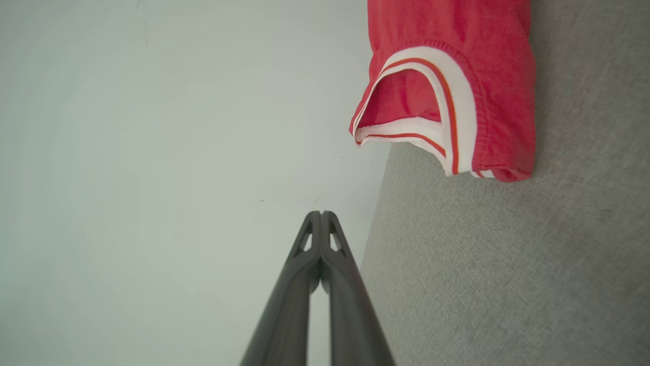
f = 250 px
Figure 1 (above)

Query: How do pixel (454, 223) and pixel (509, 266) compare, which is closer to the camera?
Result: pixel (509, 266)
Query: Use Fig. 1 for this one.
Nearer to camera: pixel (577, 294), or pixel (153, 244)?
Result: pixel (577, 294)
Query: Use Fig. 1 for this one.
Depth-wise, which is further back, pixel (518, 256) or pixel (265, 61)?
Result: pixel (265, 61)
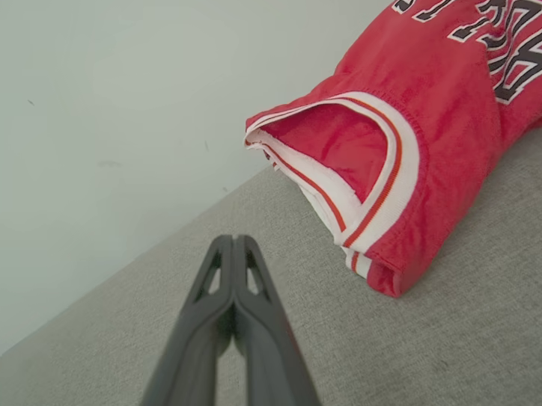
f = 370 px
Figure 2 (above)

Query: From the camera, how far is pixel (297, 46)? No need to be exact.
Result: 61 centimeters
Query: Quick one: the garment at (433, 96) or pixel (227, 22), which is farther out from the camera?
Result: pixel (227, 22)
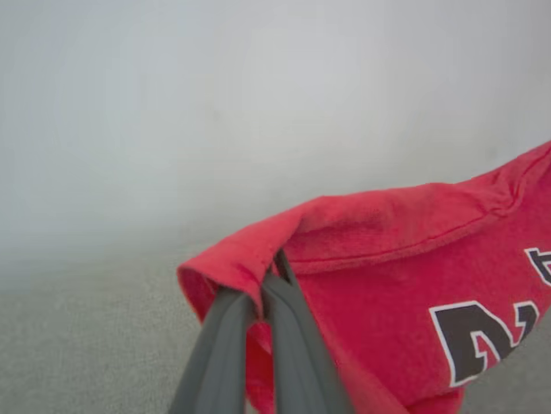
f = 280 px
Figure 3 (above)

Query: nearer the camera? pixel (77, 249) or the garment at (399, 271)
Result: the garment at (399, 271)
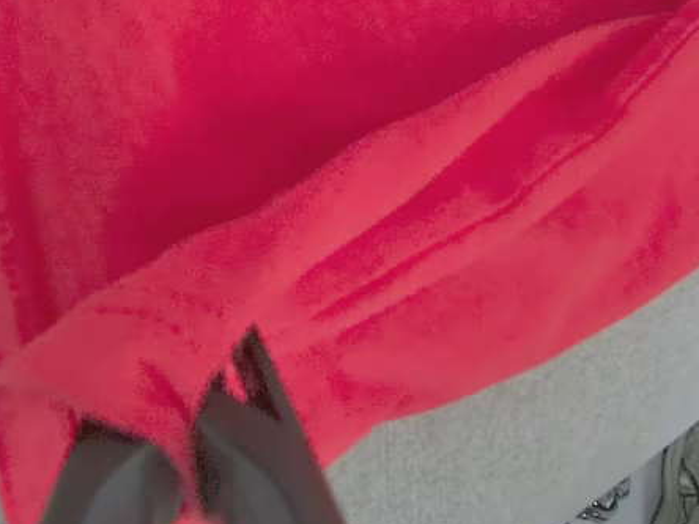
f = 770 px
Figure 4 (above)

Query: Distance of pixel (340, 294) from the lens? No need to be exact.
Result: 15 centimeters
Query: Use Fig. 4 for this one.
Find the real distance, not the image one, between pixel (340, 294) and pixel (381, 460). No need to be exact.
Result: 6 centimeters
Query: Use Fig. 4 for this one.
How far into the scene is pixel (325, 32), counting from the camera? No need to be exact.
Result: 15 centimeters
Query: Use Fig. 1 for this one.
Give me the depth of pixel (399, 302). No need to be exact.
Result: 32 centimeters
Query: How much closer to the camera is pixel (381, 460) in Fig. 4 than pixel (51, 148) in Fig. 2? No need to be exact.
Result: 44 centimeters
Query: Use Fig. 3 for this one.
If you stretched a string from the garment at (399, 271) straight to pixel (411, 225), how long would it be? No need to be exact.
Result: 3 centimeters
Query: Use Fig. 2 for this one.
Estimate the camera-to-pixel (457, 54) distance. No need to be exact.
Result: 24 centimeters
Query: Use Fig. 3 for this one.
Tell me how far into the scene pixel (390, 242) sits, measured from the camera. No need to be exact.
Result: 17 centimeters
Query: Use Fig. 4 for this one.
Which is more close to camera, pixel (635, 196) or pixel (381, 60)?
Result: pixel (381, 60)
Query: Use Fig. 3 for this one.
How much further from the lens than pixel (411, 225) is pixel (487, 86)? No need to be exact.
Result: 49 centimeters
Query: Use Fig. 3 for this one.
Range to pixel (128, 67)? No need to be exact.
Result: 38 centimeters
